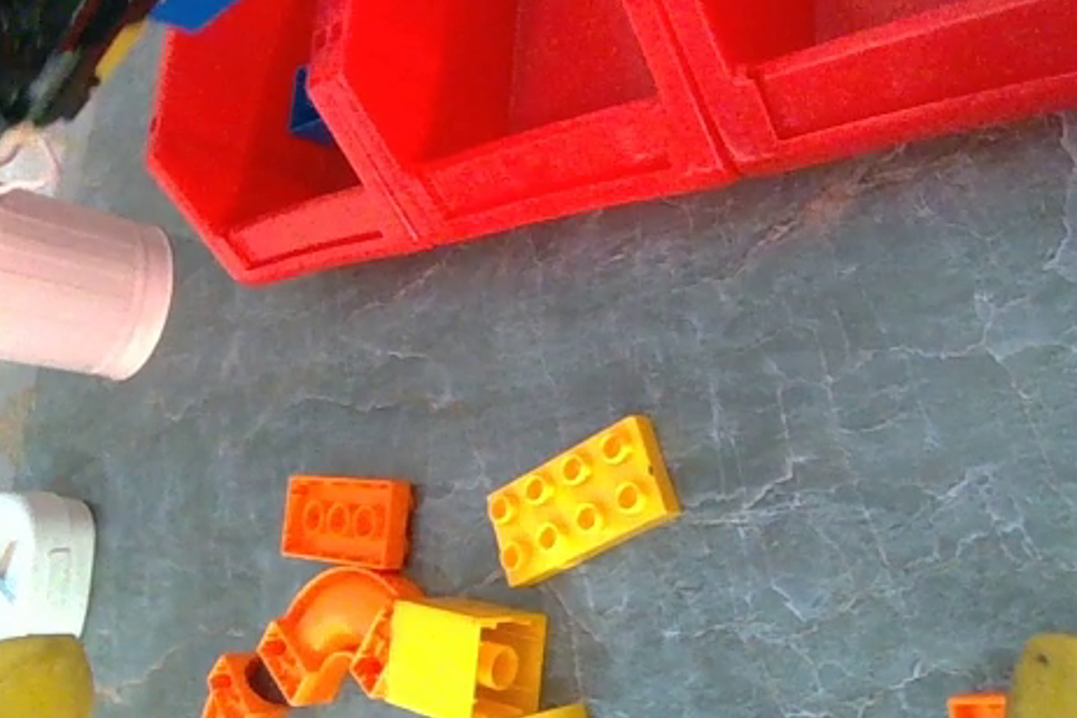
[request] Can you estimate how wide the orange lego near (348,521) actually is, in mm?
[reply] 32 mm.
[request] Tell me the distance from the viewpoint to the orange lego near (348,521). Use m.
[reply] 0.345 m.
